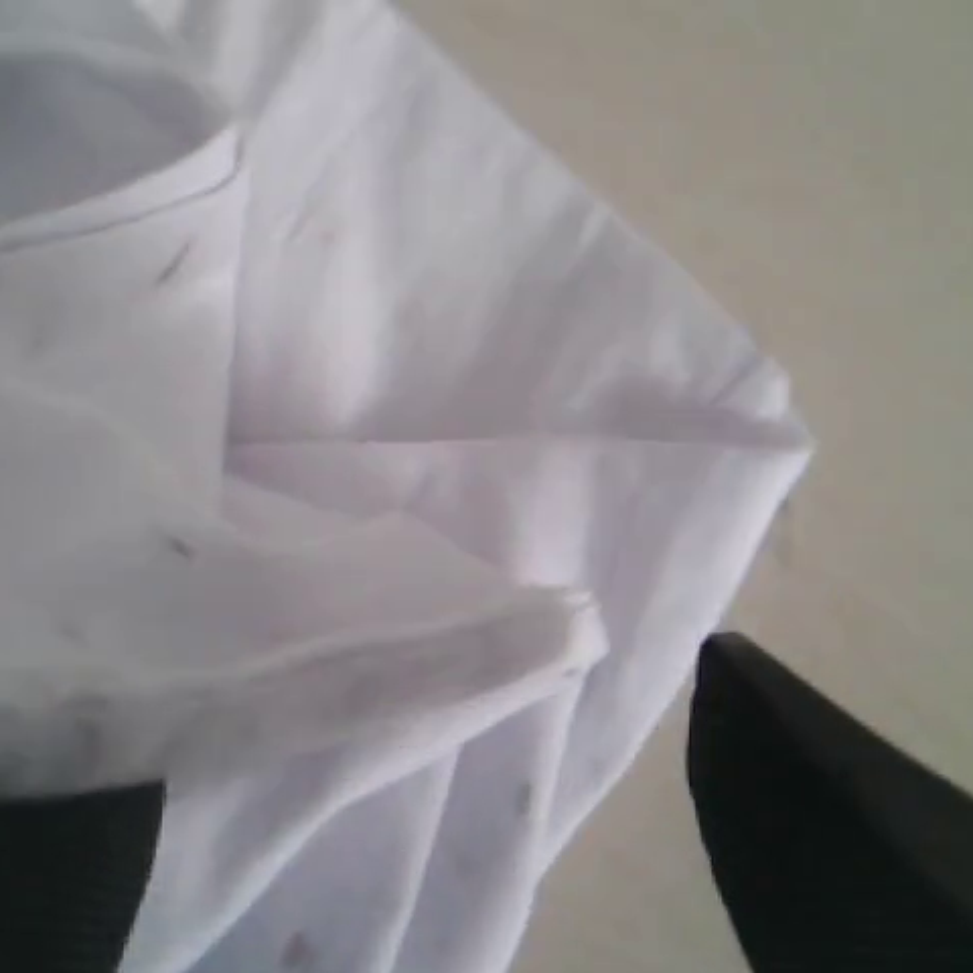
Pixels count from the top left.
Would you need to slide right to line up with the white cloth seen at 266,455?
no
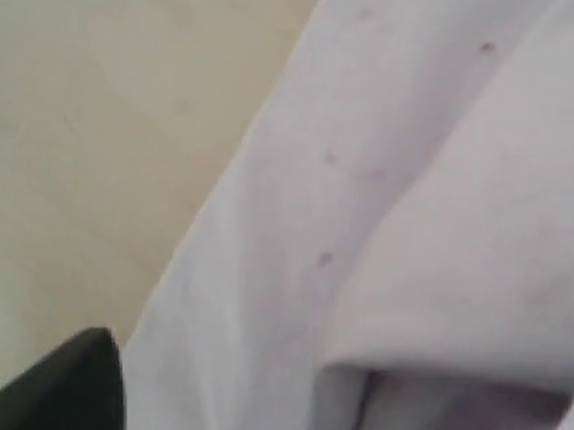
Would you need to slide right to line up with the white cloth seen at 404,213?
yes
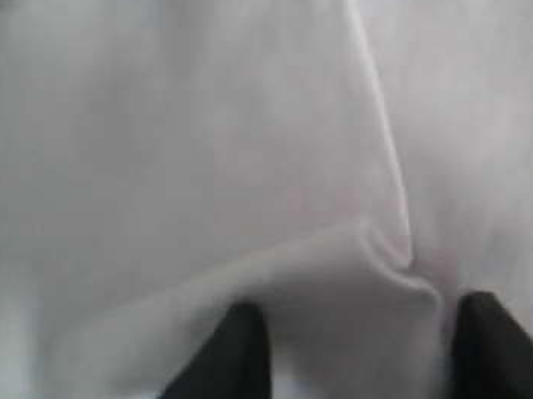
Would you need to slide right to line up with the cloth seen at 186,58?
no
